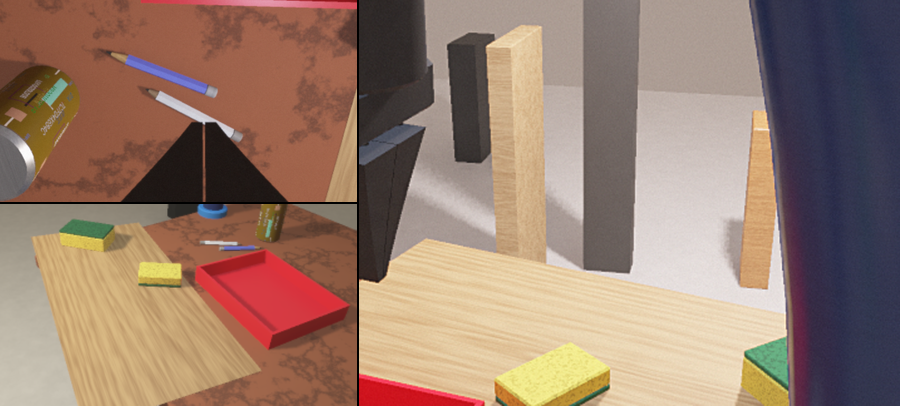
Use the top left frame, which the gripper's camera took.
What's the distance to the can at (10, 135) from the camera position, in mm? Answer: 266 mm
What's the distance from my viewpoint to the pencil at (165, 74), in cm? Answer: 36.1 cm
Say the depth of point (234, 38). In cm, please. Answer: 35.4 cm
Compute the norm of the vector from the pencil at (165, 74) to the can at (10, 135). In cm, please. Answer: 14.7 cm
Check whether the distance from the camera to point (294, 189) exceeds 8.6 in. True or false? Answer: True
